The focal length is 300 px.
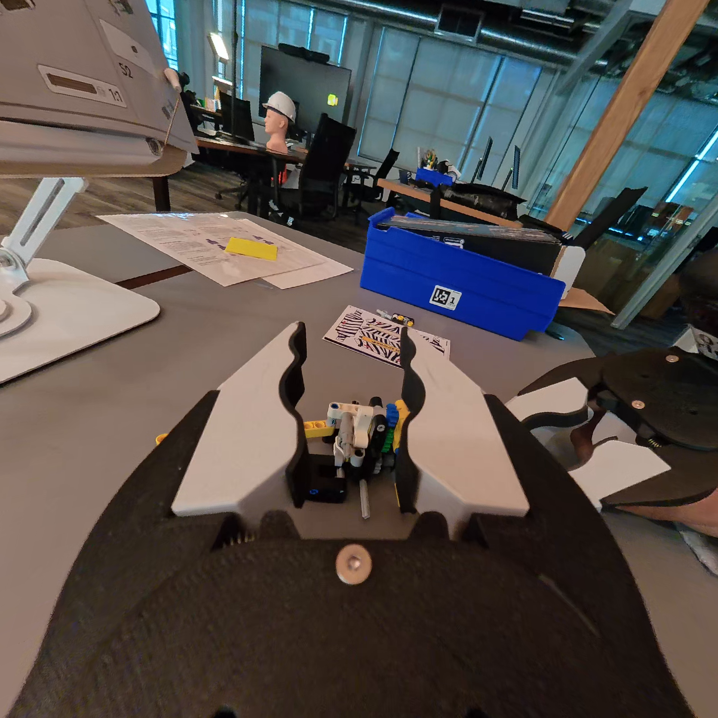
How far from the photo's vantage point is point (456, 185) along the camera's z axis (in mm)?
1493

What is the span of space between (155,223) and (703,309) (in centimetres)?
62.8

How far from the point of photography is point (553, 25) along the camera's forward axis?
4.067 m

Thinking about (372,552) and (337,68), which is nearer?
(372,552)

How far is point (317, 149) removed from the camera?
2035 millimetres

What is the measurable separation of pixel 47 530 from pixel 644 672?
0.210 m

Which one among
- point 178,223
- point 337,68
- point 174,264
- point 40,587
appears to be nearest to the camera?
point 40,587

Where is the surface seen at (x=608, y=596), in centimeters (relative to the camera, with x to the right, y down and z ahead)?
(4.1, 3.9, 5.0)

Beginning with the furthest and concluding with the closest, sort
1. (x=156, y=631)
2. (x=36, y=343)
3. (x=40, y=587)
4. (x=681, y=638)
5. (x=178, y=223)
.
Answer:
(x=178, y=223)
(x=36, y=343)
(x=681, y=638)
(x=40, y=587)
(x=156, y=631)

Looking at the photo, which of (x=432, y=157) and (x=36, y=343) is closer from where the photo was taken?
(x=36, y=343)

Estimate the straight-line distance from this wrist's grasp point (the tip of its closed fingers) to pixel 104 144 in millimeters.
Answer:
196

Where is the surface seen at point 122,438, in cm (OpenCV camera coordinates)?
(-14.3, 4.8, 18.3)

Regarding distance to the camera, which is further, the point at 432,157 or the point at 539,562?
the point at 432,157

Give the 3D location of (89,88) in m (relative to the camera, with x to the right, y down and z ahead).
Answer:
(-0.156, -0.157, 0.174)

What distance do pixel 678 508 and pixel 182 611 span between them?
0.896 ft

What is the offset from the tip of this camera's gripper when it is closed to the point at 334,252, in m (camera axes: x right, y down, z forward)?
(-0.048, -0.196, 0.446)

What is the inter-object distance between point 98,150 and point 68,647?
0.800 feet

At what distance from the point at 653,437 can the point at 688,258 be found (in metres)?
4.530

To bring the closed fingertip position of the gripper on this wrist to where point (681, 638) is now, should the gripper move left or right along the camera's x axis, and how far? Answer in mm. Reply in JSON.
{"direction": "right", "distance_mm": 181}

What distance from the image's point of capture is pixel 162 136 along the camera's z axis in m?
0.226

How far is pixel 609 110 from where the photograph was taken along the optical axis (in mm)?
2004

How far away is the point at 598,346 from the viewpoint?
2.690m

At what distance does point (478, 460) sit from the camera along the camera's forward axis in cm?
7.2

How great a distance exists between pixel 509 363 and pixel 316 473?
31.6cm

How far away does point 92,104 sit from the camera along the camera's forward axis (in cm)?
17.5

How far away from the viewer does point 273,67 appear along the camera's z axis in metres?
4.977

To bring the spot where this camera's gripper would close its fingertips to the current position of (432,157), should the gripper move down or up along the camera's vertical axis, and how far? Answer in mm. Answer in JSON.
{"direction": "up", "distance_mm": 1499}
